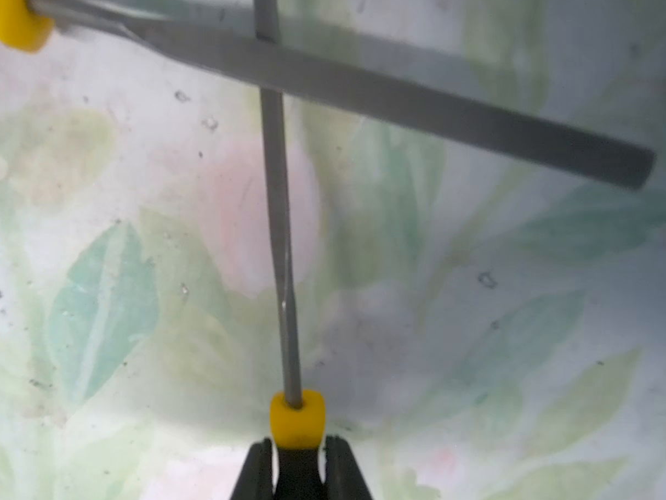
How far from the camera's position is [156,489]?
113 millimetres

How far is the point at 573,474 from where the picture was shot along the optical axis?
0.142 metres

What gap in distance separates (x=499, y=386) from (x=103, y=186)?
127 millimetres

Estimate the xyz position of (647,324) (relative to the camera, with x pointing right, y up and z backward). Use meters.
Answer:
(0.094, -0.021, -0.126)

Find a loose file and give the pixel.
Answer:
[385, 98]

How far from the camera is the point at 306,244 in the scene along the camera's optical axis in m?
0.098

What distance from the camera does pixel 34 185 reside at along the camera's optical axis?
8.1cm

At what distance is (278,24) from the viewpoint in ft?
0.263

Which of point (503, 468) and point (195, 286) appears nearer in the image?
point (195, 286)

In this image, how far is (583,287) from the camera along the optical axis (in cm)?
11.8

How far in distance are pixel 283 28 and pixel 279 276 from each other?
5.6cm

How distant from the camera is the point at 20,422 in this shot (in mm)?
98

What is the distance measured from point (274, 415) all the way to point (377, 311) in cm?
3.8

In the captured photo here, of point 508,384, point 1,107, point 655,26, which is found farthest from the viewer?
point 508,384

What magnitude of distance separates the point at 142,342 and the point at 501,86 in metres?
0.112

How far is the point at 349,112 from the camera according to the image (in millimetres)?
82

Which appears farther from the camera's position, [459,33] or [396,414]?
[396,414]

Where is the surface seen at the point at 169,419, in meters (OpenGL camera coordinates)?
(-0.050, -0.047, -0.107)
